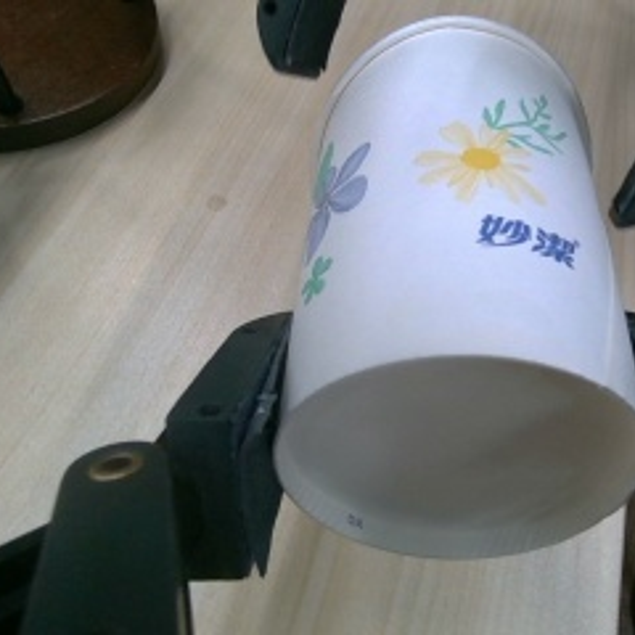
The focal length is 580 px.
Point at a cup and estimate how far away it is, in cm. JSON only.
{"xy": [459, 302], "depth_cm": 6.4}
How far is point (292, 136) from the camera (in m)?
0.21
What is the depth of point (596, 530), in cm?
16.8
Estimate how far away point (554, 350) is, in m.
0.06
